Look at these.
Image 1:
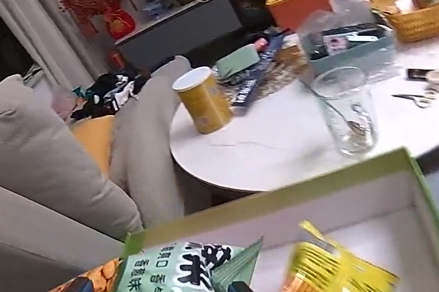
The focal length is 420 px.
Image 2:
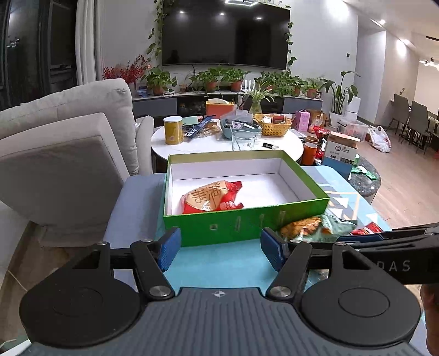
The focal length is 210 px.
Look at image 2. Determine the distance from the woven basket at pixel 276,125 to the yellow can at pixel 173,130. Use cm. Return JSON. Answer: {"answer_cm": 48.8}
